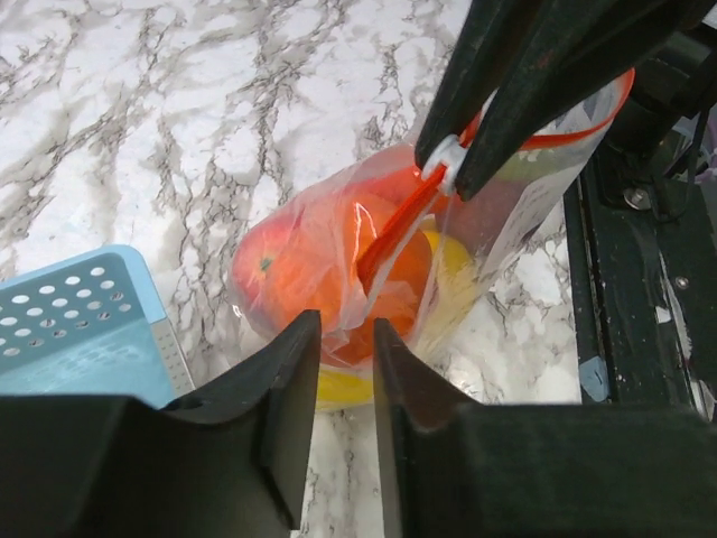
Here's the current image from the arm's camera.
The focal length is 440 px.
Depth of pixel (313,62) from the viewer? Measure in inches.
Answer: 20.7 inches
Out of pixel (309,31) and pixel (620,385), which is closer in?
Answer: Pixel (620,385)
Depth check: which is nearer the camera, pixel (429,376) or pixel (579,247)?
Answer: Pixel (429,376)
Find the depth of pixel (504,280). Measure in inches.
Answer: 15.3 inches
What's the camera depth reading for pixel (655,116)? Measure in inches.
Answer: 16.9 inches
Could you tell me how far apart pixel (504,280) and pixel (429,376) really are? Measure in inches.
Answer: 12.5 inches
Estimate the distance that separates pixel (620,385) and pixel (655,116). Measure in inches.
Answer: 10.7 inches
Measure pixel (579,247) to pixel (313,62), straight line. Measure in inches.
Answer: 14.5 inches
